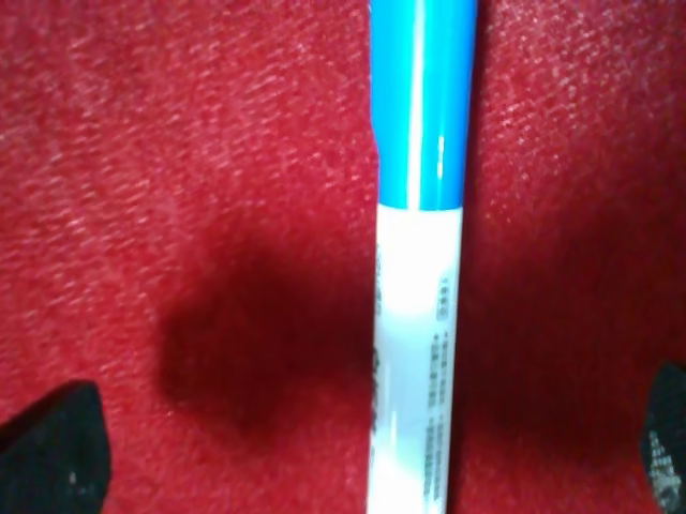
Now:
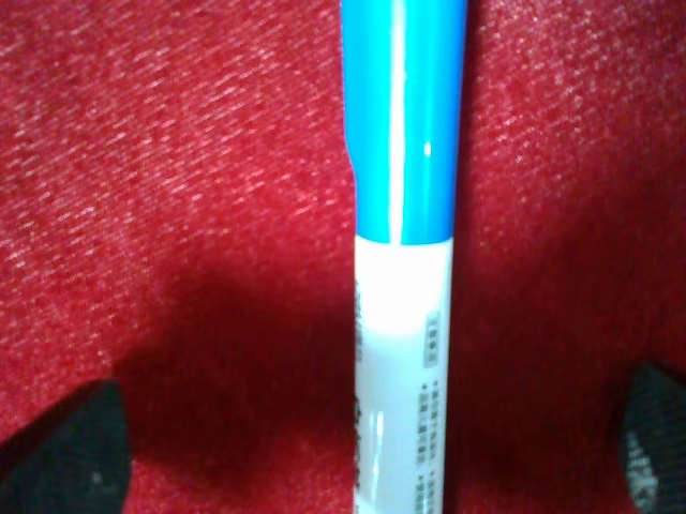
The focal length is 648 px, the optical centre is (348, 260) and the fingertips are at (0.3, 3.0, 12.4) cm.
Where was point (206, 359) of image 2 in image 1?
[240, 317]
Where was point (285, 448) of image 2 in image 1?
[308, 400]
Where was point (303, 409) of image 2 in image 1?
[326, 364]
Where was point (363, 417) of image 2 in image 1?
[380, 366]
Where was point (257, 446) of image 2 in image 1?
[283, 397]
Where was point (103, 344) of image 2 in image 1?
[150, 303]
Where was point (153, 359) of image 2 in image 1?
[194, 317]
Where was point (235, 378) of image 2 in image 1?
[265, 335]
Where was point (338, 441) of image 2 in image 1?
[356, 395]
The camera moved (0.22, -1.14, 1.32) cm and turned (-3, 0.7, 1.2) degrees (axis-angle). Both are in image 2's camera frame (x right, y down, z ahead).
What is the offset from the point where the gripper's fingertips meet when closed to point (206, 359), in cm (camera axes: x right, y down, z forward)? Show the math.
Same point in image 1: (240, 317)
Lens distortion: small
Without the rotation = (240, 317) rotated by (3, -0.7, -1.2) degrees = (233, 285)
Disparity in y = 285 - 359 = -74 px
Pixels from centre = 285 - 260 = 25 px
Depth = (focal length * move down - pixels from centre * move ahead) / disparity = (648 * (-1.14) - 25 * 1.32) / (-74) = (-738.72 - 33) / (-74) = -771.72 / (-74) = 10.4 cm
Right of the camera = (x - centre x) * depth / focal length = (206 - 348) * 10.4 / 648 = -2.3 cm
Down from the camera = (y - centre y) * depth / focal length = (359 - 260) * 10.4 / 648 = 1.6 cm
Offset = (right, down, depth) - fingertips = (-2.3, 1.6, 10.4) - (0.3, 3.0, 12.4) = (-2.6, -1.4, -2.0) cm
Would closing now pinch that exact spot? no
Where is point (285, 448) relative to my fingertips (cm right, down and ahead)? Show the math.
Same point in image 1: (308, 400)
Lens distortion: small
Without the rotation = (308, 400) rotated by (3, -0.7, -1.2) degrees = (303, 366)
Disparity in y = 366 - 448 = -82 px
Pixels from centre = 366 - 260 = 106 px
Depth = (focal length * move down - pixels from centre * move ahead) / disparity = (648 * (-1.14) - 106 * 1.32) / (-82) = (-738.72 - 139.92) / (-82) = -878.64 / (-82) = 10.7 cm
Right of the camera = (x - centre x) * depth / focal length = (285 - 348) * 10.7 / 648 = -1.0 cm
Down from the camera = (y - centre y) * depth / focal length = (448 - 260) * 10.7 / 648 = 3.1 cm
Offset = (right, down, depth) - fingertips = (-1.0, 3.1, 10.7) - (0.3, 3.0, 12.4) = (-1.3, 0.1, -1.7) cm
Would closing now pinch that exact spot? yes
